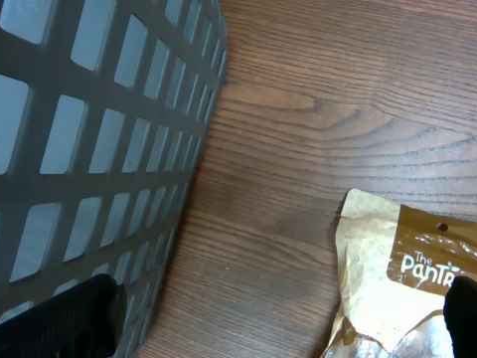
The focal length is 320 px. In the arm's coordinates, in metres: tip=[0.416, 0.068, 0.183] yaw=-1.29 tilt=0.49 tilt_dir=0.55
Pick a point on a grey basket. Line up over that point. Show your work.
Grey basket: at (90, 75)
Going straight down, the gripper lands at: (303, 223)
Gap right in the picture ≈ -0.065 m
Gap up in the picture ≈ 0.070 m
Picture right, in the arm's axes = (cos(yaw), sin(yaw)) = (cos(-1.29), sin(-1.29)) = (0.277, -0.961)
Picture up, in the arm's axes = (-sin(yaw), cos(yaw)) = (0.961, 0.277)
Move = gap right × picture right + gap up × picture up = -0.065 × (0.277, -0.961) + 0.070 × (0.961, 0.277) = (0.049, 0.082) m
Target = tip + move = (0.416, 0.068) + (0.049, 0.082) = (0.465, 0.150) m
Length of the move = √(0.049² + 0.082²) = 0.096 m
Lined up to begin with (within 0.02 m)? 0.096 ≥ 0.02, so no
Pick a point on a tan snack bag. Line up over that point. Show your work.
Tan snack bag: at (406, 248)
Going straight down, the gripper lands at: (303, 223)
Gap right in the picture ≈ 0.078 m
Gap up in the picture ≈ -0.013 m
Picture right, in the arm's axes = (cos(yaw), sin(yaw)) = (cos(-1.29), sin(-1.29)) = (0.277, -0.961)
Picture up, in the arm's axes = (-sin(yaw), cos(yaw)) = (0.961, 0.277)
Move = gap right × picture right + gap up × picture up = 0.078 × (0.277, -0.961) + (-0.013) × (0.961, 0.277) = (0.009, -0.079) m
Target = tip + move = (0.416, 0.068) + (0.009, -0.079) = (0.425, -0.011) m
Length of the move = √(0.009² + (-0.079)²) = 0.080 m
Lined up to begin with (within 0.02 m)? 0.080 ≥ 0.02, so no
